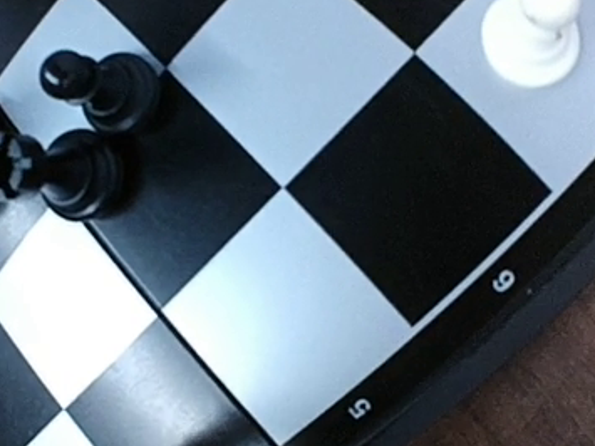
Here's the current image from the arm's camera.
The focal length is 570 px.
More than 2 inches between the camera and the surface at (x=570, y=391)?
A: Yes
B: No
A

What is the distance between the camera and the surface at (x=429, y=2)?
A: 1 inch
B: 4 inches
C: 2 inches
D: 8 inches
B

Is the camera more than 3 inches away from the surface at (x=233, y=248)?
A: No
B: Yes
B

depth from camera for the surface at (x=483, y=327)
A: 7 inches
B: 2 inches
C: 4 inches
C

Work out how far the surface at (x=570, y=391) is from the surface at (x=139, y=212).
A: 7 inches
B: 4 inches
B

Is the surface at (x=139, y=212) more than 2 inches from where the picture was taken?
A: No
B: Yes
B

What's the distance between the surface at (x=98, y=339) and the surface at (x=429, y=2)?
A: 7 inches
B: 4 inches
B

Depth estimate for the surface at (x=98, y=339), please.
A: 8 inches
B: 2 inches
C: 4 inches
C

